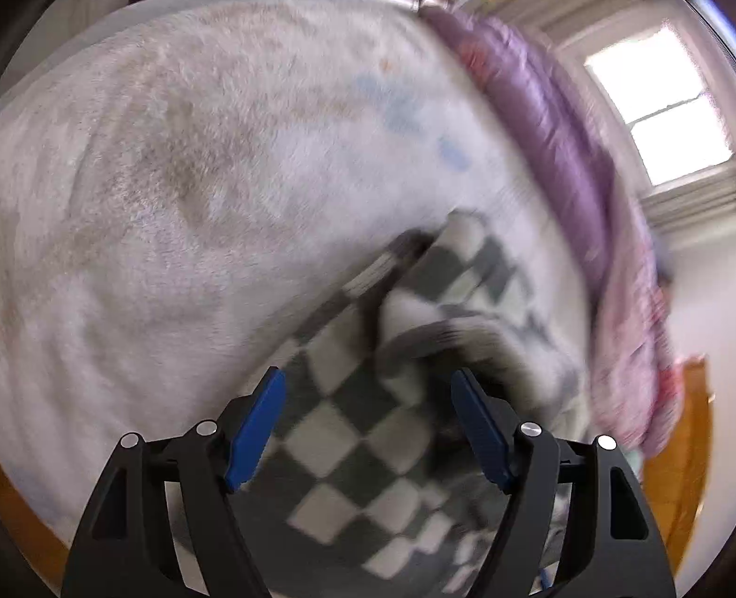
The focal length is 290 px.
### is the camera less than 10 centimeters away from the white fuzzy bed cover @ (181, 206)
Return a boolean.
False

### Please compare the spot at pixel (215, 153) and the spot at pixel (349, 186) and say which is nearer to the camera.
The spot at pixel (215, 153).

### Guess how far the spot at pixel (198, 384) is from the lens. (in centimetres)
Approx. 17.8 centimeters.

### How far does the white fuzzy bed cover @ (181, 206) sit from the spot at pixel (331, 70) in centimetres?
Approx. 26.5 centimeters.

